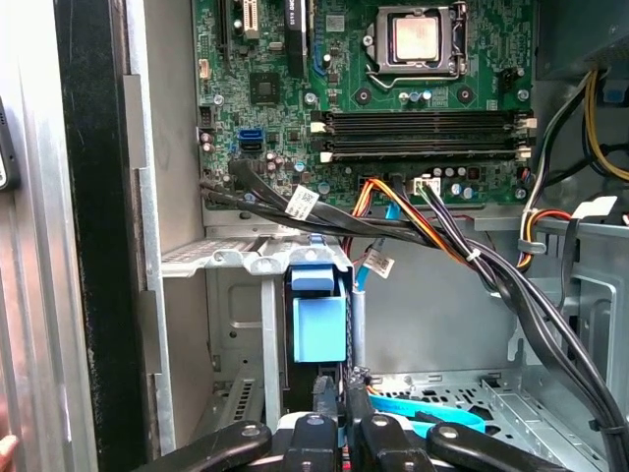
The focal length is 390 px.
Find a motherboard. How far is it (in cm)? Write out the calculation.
Pixel: (335, 93)
Edge pixels: (199, 103), (530, 103)
Apparent size = 530 - 199 = 331 px
Real size ≈ 24.5 cm
Depth = focal length * real size / apparent size = 390 * 24.5 / 331 = 28.9 cm
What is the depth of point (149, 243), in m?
0.141
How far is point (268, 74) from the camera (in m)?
0.279
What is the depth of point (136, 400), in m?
0.140
